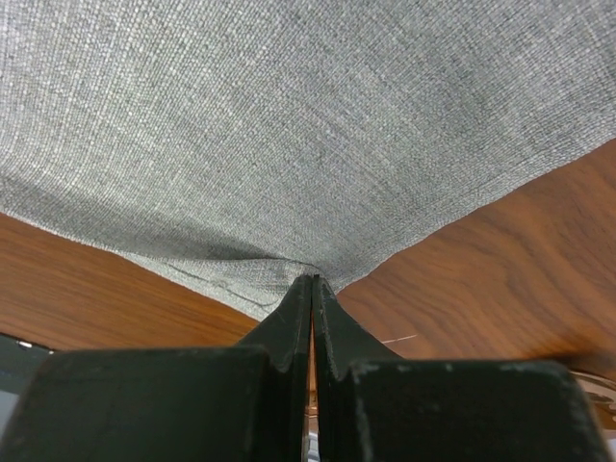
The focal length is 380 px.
Measured in 3D, the distance from pixel [181, 104] to pixel [375, 85] is 0.052 meters.
Pixel [215, 309] is at a depth of 0.189 meters.
Of pixel [506, 304] and pixel [375, 85], the one with the larger depth is pixel [506, 304].
The z-distance from the camera to pixel [582, 278] is 0.144 meters.
Relative to the camera, pixel [473, 283] sits at a depth of 0.152 meters.
In camera coordinates, pixel [181, 104] has a depth of 0.103 meters.
Pixel [447, 292] is at a depth of 0.159 meters.
Between pixel [582, 278] and pixel [506, 304], the distance is 0.030 meters.
